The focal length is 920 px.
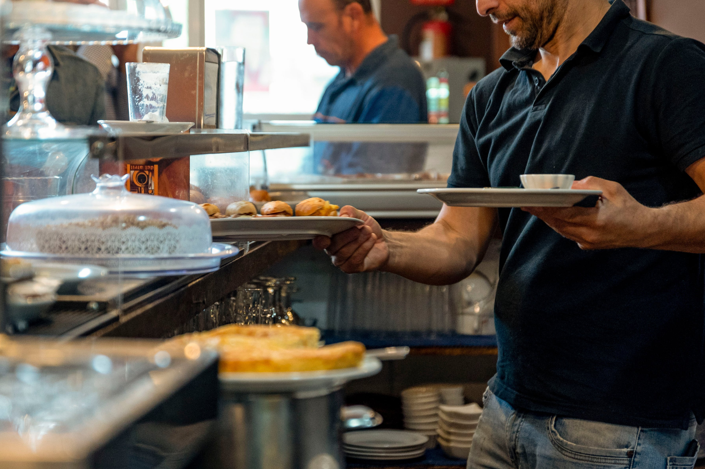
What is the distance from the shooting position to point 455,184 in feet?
7.29

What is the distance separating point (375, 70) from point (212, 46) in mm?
1728

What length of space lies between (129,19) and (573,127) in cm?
99

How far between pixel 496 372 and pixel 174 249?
1.78 m

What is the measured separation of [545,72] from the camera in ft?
6.67

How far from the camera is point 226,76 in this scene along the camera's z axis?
2114mm

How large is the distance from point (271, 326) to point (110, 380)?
63 centimetres

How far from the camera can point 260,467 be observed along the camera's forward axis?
0.98 m

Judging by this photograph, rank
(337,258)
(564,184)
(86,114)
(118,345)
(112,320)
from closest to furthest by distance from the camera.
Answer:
(118,345) < (112,320) < (564,184) < (337,258) < (86,114)

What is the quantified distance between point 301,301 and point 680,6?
2.30m

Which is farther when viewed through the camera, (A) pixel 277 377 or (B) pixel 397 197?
(B) pixel 397 197

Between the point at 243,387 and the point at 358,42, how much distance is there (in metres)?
3.36

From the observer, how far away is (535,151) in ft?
6.34

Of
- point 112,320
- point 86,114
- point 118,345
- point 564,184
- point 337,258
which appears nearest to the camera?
point 118,345

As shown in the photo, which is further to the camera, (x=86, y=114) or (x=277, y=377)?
(x=86, y=114)

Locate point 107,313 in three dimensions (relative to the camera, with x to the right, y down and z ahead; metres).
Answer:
(-0.32, 0.10, 1.19)

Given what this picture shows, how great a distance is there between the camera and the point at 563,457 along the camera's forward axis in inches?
70.6

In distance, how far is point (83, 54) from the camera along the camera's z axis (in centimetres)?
392

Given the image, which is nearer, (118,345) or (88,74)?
(118,345)

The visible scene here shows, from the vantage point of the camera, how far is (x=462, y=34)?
22.1 feet

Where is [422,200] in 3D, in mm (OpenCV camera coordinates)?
(236, -114, 3128)

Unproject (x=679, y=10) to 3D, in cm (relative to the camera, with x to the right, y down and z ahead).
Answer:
(152, -104, 433)

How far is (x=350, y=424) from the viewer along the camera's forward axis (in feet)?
3.81
